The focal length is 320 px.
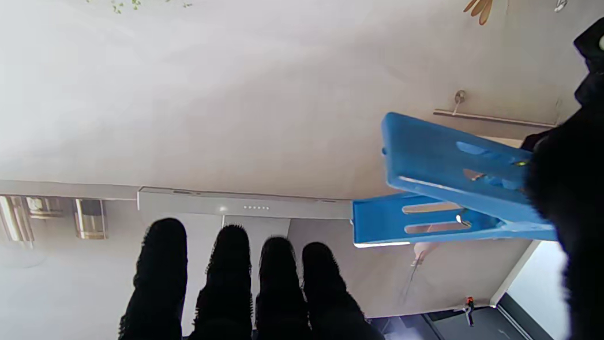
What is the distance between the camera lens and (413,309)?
1.108 metres

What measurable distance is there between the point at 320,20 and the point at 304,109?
6.99 inches

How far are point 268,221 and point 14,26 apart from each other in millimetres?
621

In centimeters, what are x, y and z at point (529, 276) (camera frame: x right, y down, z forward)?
(87.4, 41.0, 122.9)

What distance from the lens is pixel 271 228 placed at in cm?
81.9

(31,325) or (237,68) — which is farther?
(31,325)

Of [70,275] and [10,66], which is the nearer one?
[10,66]

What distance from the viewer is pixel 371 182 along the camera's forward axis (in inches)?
32.21

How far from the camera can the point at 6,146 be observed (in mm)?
584

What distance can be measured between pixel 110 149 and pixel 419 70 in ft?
2.244

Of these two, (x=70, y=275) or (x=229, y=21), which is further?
(x=70, y=275)

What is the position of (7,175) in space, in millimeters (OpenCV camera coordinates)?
(-596, 12, 607)

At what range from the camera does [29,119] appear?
574 millimetres

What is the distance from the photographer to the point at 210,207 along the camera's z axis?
0.730 meters

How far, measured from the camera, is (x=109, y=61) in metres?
0.568

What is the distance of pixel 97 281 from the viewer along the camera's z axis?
764 mm

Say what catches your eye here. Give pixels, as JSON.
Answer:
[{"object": "blue clip", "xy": [449, 193]}]

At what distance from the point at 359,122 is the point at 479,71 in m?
0.305
